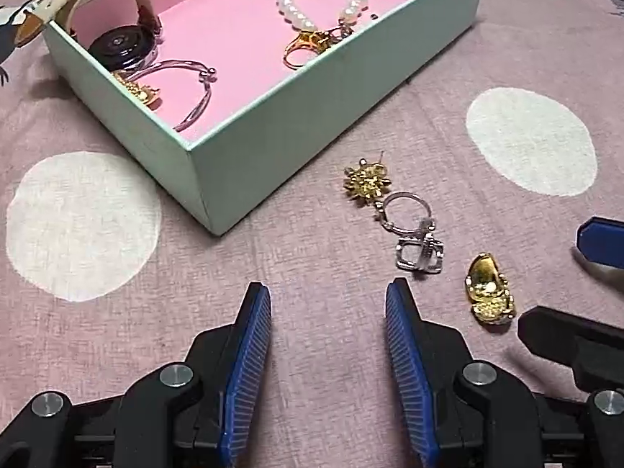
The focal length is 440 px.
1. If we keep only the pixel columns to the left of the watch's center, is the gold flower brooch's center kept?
No.
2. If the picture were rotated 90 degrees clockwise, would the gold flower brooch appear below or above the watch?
Below.
